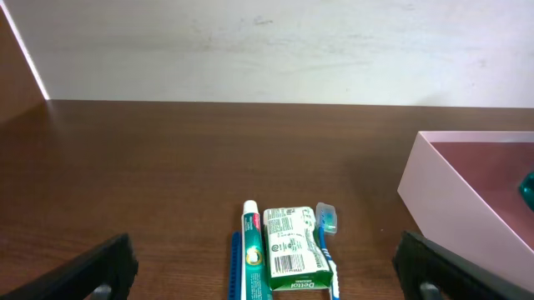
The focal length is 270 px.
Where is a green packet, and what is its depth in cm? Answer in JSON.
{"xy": [299, 271], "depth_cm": 23.4}
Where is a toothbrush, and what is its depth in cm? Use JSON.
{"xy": [325, 211], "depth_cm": 32.0}
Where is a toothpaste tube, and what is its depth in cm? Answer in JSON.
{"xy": [253, 265], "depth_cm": 25.4}
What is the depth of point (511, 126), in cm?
53.4
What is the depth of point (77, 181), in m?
0.39
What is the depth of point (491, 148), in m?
0.32
